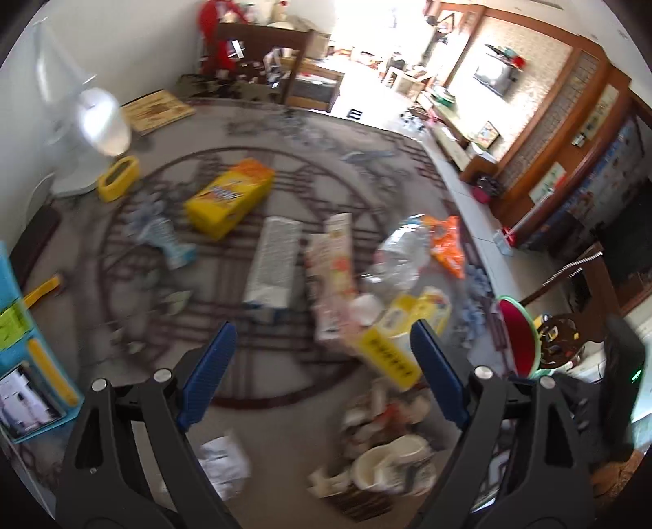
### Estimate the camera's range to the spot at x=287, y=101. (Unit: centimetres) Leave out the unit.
85

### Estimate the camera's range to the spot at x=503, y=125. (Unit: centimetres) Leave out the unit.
203

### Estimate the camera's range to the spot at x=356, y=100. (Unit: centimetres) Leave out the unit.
279

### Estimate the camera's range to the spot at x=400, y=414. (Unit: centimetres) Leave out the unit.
20

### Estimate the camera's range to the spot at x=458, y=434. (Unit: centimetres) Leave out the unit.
23

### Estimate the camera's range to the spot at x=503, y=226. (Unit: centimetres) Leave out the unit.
207

